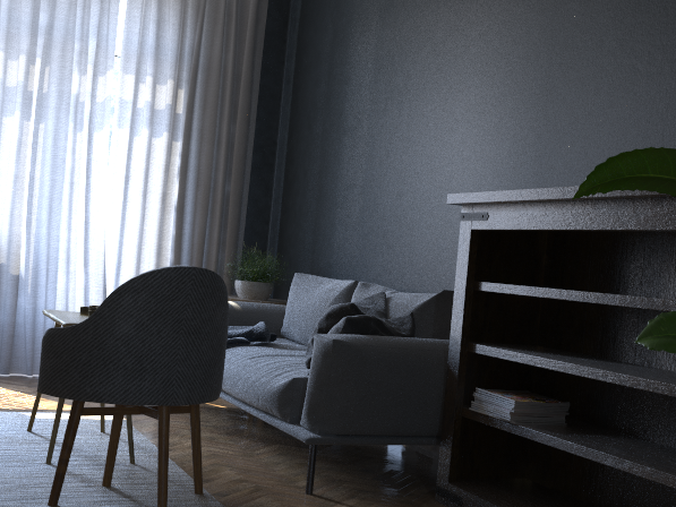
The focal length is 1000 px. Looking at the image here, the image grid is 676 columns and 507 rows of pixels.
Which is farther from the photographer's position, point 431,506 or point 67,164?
point 67,164

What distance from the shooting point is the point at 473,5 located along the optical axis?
4.75m

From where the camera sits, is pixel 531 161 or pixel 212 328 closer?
pixel 212 328

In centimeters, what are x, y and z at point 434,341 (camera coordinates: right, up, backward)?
(38, -35, -395)

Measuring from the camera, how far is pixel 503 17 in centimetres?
448

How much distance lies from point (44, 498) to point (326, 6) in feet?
13.5

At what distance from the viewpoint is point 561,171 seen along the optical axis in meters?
3.96

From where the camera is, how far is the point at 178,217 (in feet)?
22.1

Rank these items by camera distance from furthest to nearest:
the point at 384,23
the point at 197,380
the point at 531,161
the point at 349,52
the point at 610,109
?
the point at 349,52
the point at 384,23
the point at 531,161
the point at 610,109
the point at 197,380

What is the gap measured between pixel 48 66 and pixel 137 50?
58cm

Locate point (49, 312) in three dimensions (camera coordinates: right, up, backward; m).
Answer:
(-1.23, -0.25, -4.39)

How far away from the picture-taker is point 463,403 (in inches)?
150

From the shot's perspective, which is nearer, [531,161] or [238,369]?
[531,161]

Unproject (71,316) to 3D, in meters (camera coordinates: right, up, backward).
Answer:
(-1.10, -0.26, -4.24)

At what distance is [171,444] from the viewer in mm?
4515

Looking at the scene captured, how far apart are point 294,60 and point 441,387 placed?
12.3 feet

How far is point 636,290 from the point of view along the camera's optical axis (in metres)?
3.41

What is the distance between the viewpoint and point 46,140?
6432mm

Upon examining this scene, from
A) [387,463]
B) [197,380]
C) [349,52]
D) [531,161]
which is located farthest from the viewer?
[349,52]

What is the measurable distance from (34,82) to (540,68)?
3549mm

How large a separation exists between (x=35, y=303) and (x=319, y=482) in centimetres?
310

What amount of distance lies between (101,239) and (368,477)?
3.08 m

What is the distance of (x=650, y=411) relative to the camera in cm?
329
